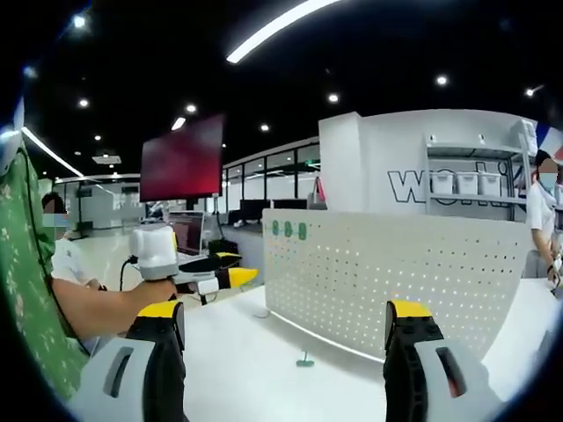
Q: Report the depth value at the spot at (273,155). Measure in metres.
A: It's about 4.707 m away.
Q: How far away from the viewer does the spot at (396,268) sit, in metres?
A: 0.311 m, roughly.
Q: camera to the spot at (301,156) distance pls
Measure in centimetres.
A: It's 409.5 cm away.
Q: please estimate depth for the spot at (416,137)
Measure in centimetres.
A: The spot at (416,137) sits about 199.2 cm away.
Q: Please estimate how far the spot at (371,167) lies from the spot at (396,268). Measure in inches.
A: Best guess: 105.0 in.
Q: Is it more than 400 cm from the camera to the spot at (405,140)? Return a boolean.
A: False
